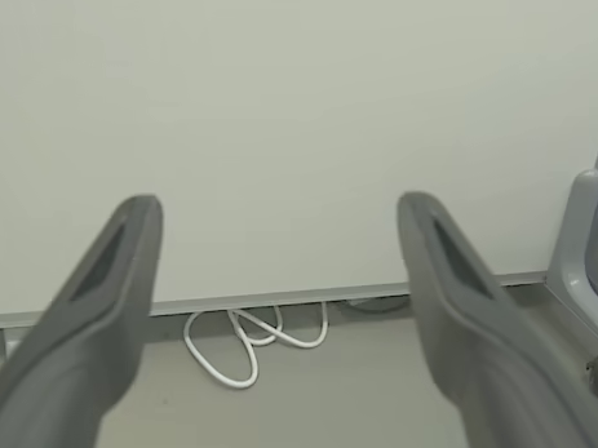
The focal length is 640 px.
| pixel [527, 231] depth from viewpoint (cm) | 87 |
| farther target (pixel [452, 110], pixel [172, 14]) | pixel [452, 110] |
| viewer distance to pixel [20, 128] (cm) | 65 |
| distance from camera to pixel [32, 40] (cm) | 60 |
